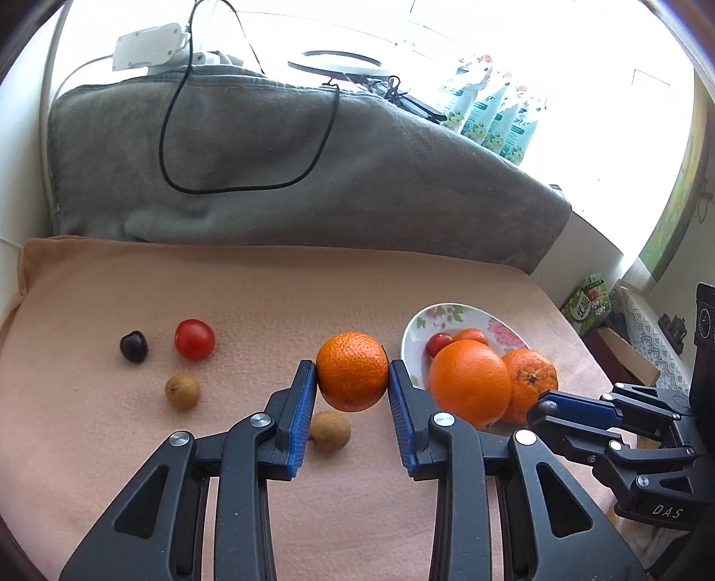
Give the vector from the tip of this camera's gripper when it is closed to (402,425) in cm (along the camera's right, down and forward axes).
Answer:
(1.7, 0.8, -4.6)

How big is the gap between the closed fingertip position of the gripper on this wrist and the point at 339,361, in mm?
22

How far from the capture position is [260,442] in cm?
7.2

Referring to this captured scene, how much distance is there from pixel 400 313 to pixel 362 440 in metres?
0.154

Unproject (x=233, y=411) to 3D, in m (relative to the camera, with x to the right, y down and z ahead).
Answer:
(-0.085, 0.082, 0.171)

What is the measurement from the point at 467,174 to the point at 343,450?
332 mm

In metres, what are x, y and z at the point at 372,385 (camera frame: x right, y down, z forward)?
(0.008, 0.036, 0.110)

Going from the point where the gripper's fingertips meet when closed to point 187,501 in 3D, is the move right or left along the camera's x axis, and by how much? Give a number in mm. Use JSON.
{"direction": "left", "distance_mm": 42}

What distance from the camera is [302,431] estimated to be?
0.084m

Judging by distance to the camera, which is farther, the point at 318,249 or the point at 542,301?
the point at 542,301

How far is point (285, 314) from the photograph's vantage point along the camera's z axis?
25.2cm

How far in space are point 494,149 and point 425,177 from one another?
354 millimetres

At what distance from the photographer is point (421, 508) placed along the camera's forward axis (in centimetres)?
14.5

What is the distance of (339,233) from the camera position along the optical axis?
30.4 cm

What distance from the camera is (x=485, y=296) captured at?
375mm

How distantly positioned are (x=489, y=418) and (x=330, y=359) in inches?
5.51

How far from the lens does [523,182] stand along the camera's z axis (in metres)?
0.340

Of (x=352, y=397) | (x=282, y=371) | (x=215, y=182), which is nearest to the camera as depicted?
(x=352, y=397)

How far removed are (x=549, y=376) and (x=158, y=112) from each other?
43.5 cm

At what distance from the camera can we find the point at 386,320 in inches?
11.27

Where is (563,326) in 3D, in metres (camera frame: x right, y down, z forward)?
(0.387, 0.054, 0.395)

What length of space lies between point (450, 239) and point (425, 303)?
123mm

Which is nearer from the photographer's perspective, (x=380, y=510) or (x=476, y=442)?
(x=476, y=442)

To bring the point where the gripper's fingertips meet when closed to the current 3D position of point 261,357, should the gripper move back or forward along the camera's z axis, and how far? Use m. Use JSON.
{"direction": "forward", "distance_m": 0.081}

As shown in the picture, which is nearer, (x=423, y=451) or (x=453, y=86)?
(x=423, y=451)

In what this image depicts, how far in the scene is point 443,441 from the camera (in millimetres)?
72

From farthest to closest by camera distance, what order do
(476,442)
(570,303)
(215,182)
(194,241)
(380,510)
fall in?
(570,303)
(194,241)
(215,182)
(380,510)
(476,442)
